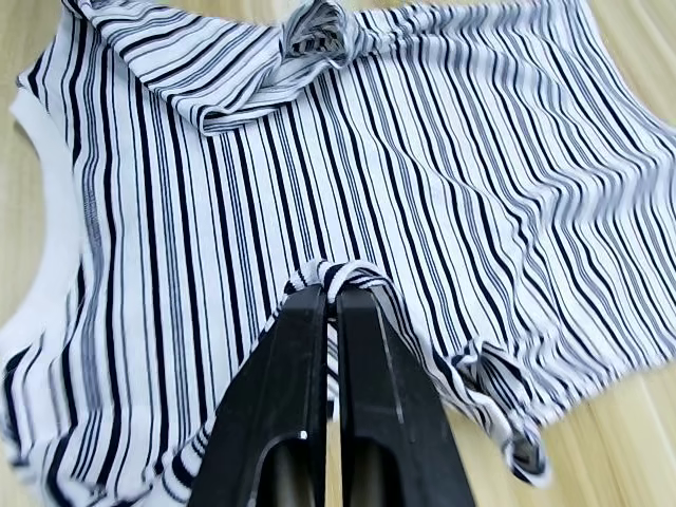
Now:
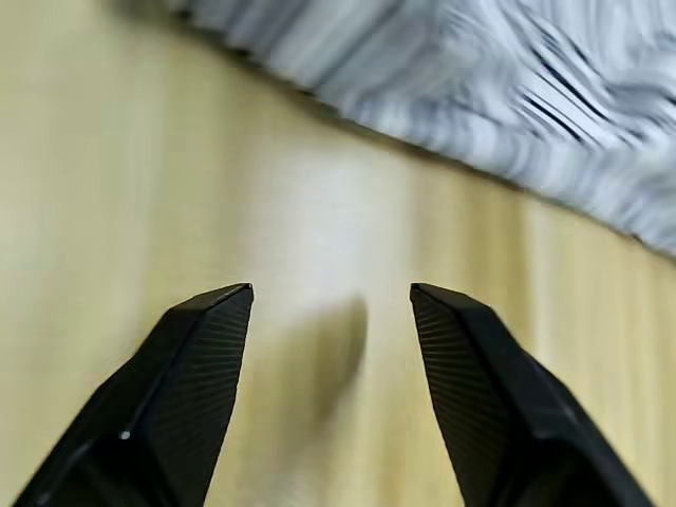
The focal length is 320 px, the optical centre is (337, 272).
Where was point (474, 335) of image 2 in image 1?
on the gripper
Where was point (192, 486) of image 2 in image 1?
on the gripper
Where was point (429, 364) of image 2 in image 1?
on the gripper
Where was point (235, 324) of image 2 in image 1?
on the gripper
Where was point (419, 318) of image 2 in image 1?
on the gripper
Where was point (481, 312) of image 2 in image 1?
on the gripper
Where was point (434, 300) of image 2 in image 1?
on the gripper
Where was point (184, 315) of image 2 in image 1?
on the gripper
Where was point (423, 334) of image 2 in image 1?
on the gripper
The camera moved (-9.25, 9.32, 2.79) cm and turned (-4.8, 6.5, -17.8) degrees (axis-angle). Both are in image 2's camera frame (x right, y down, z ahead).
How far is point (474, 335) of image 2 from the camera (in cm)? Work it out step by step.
Same point in image 1: it moves with the camera, so can't triangulate
Depth: about 6.3 cm
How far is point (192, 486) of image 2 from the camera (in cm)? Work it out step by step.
Same point in image 1: it moves with the camera, so can't triangulate
Depth: about 6.5 cm
